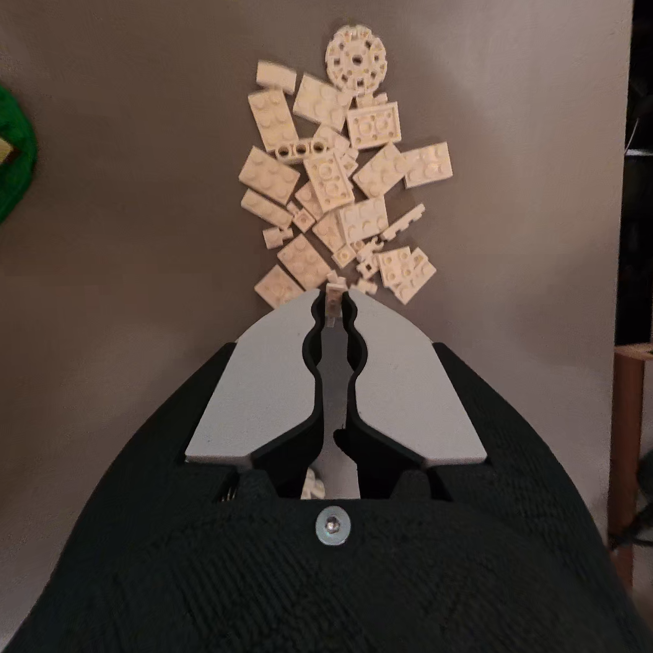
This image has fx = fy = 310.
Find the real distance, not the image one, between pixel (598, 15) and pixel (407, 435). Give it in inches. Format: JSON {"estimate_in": 8.9}
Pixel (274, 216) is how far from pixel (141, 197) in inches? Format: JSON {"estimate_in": 2.4}
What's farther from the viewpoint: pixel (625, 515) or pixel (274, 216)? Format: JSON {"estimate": "pixel (625, 515)"}
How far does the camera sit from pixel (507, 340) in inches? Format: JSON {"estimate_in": 6.6}
